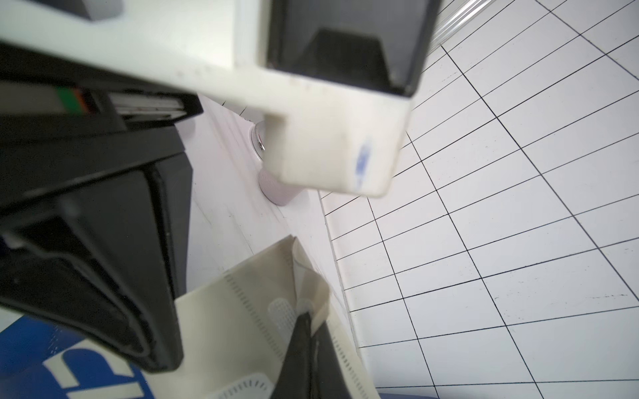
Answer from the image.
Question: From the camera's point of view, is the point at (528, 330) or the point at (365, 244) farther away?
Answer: point at (365, 244)

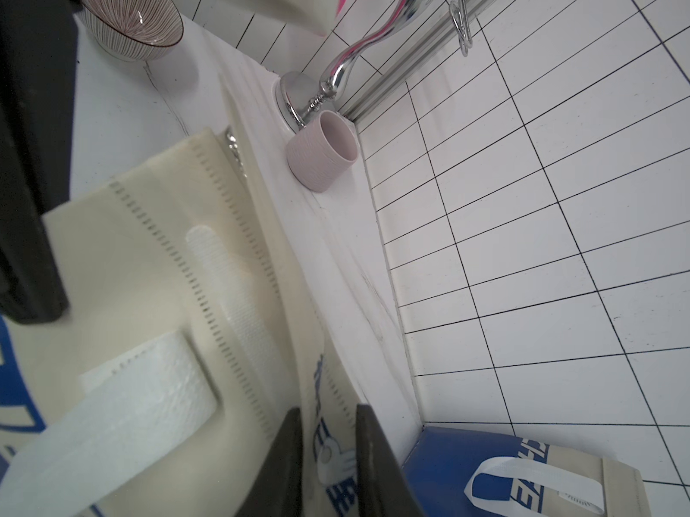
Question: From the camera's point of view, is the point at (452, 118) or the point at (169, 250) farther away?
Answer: point at (452, 118)

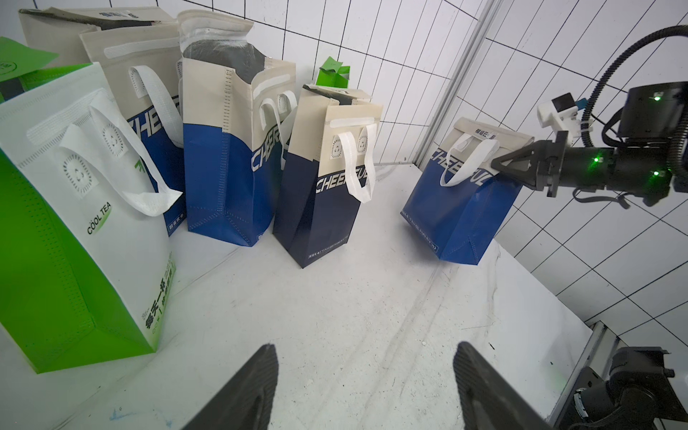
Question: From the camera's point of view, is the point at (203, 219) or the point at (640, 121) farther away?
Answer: point at (203, 219)

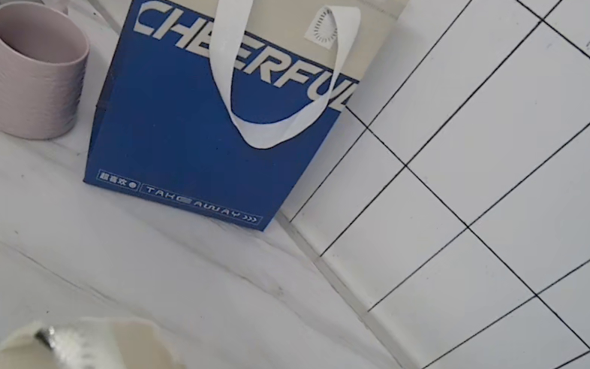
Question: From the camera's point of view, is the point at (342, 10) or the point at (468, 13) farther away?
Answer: point at (468, 13)

